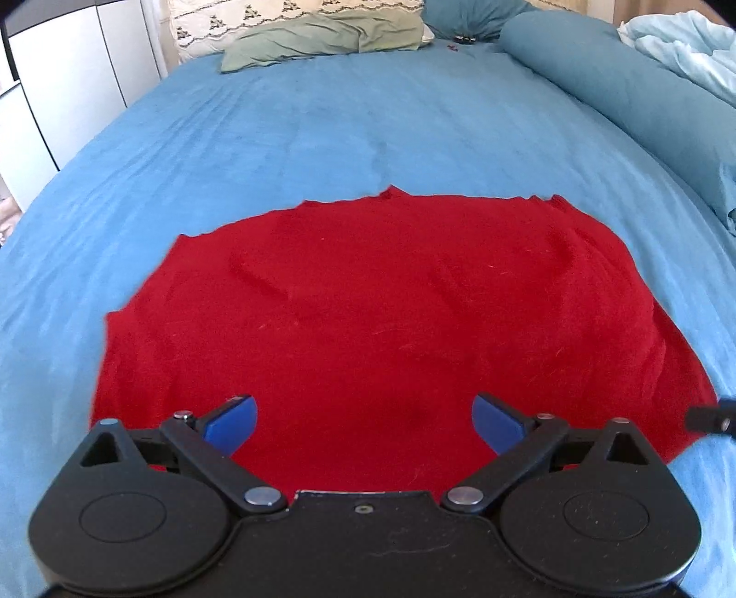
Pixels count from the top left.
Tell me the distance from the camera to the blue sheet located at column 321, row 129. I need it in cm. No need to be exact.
39 centimeters
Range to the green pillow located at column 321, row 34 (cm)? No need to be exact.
73 centimeters
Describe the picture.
A black two-fingered gripper with blue pads is in front of a red piece of fabric spread out on a bed with a blue sheet and pillows at the far end.
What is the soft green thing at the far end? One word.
Pillow
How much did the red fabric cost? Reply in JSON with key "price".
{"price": "can't tell from the photo"}
